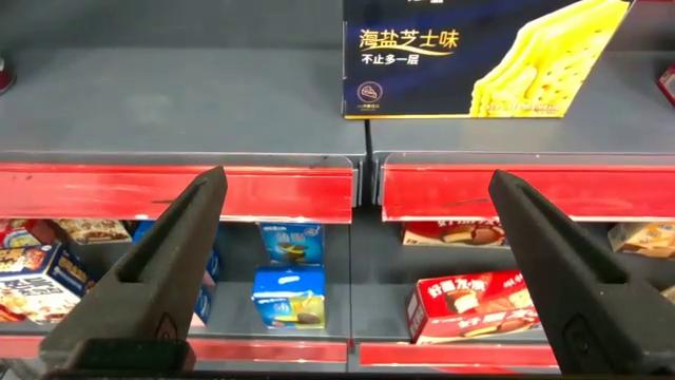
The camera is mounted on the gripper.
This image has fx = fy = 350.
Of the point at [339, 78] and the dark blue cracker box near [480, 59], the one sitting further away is the point at [339, 78].
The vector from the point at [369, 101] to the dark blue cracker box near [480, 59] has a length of 7.4 centimeters.
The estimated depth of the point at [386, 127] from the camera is 24.3 centimeters.
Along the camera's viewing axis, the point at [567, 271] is 8.3 centimeters out.
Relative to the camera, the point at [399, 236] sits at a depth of 63.1 centimeters.
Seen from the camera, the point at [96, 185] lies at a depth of 23.4 centimeters.
